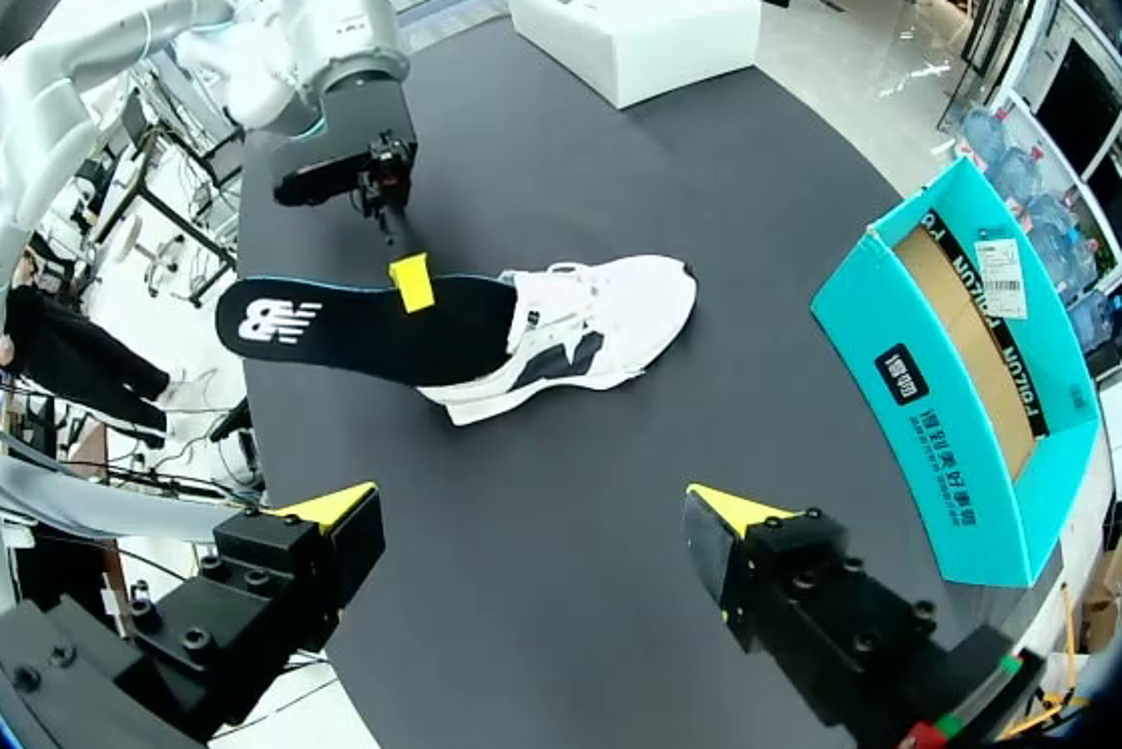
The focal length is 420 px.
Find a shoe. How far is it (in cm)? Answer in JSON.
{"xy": [591, 326], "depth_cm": 37.6}
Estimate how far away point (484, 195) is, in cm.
53.9
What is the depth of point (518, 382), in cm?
38.9
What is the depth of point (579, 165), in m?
0.531
